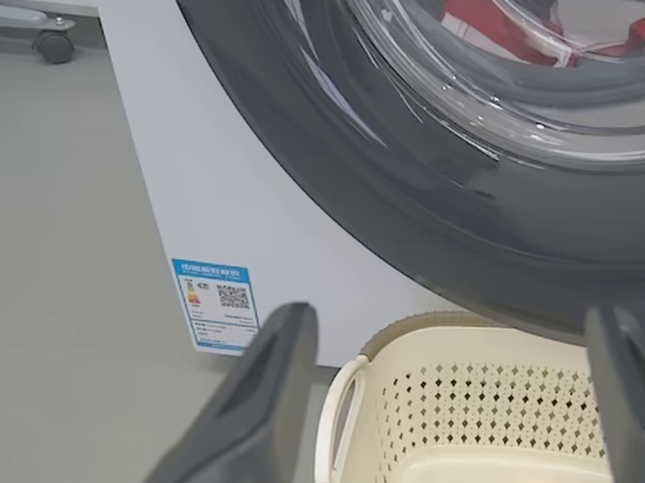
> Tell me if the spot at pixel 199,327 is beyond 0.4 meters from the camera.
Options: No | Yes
Yes
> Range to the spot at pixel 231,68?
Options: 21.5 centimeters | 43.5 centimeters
43.5 centimeters
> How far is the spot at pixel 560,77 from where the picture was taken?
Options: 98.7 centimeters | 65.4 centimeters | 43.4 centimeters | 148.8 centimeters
43.4 centimeters
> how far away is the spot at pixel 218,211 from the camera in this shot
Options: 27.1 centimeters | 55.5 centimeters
55.5 centimeters
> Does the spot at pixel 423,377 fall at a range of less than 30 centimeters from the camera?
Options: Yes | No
No
